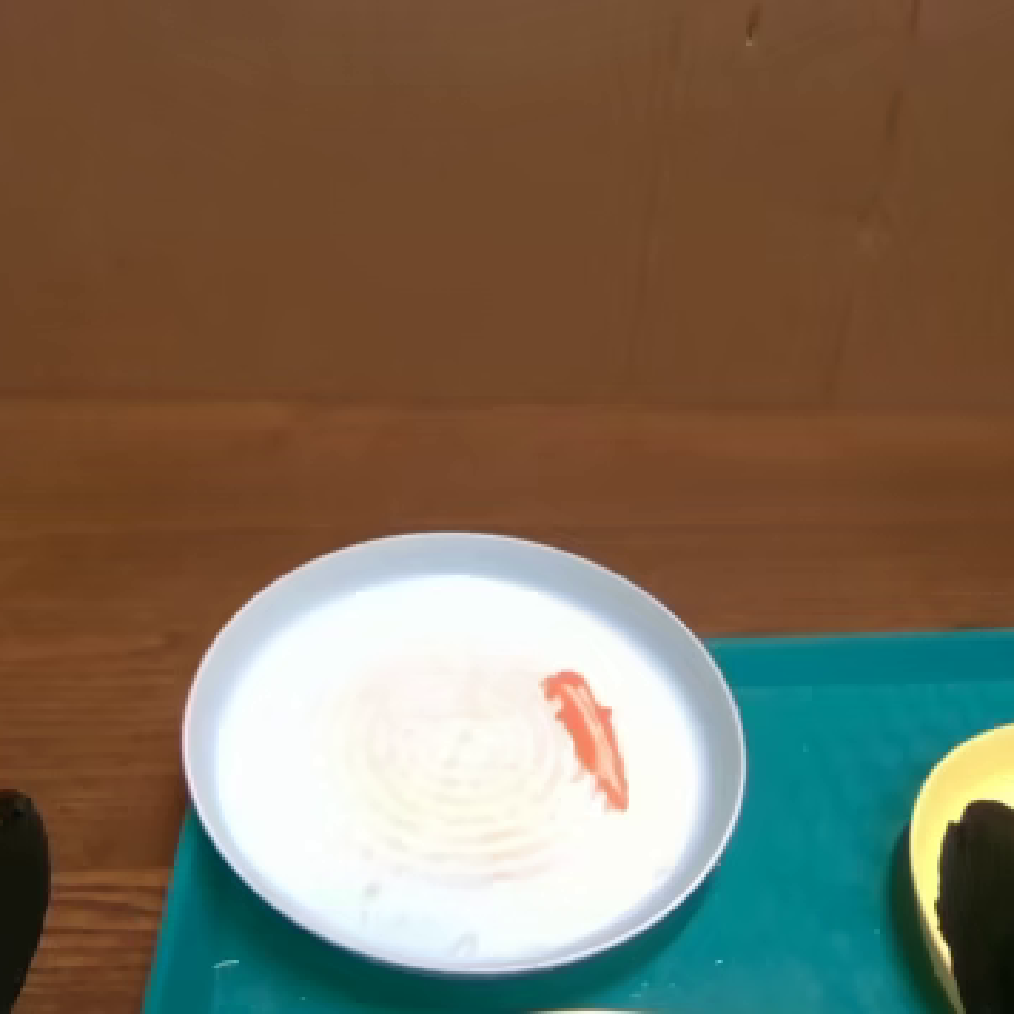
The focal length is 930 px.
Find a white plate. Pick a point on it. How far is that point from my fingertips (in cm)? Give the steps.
Where the fingertips would meet: at (488, 843), depth ≈ 9.5 cm
White plate: at (471, 838), depth ≈ 29.1 cm
Forward = object depth - fingertip depth = 29.1 - 9.5 = 19.6 cm
Right of the fingertips ≈ -0.7 cm
Down from the fingertips ≈ 6.8 cm
Straight-line distance = √(forward² + right² + down²) = √(19.6² + (-0.7)² + 6.8²) = 20.8 cm
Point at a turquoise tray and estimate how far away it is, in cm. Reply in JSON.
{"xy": [793, 944], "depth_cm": 27.3}
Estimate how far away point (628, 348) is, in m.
0.62
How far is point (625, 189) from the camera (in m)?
0.57
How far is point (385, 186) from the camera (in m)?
0.55
